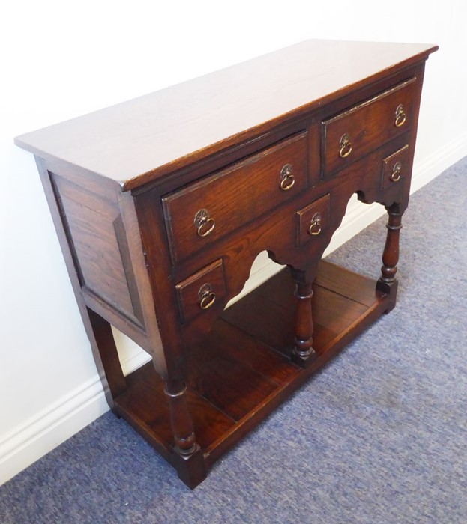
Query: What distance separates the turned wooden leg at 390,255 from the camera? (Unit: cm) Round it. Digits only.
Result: 260
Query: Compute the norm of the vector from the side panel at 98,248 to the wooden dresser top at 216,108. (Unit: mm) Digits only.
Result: 435
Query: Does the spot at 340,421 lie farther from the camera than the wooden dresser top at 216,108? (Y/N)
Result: Y.
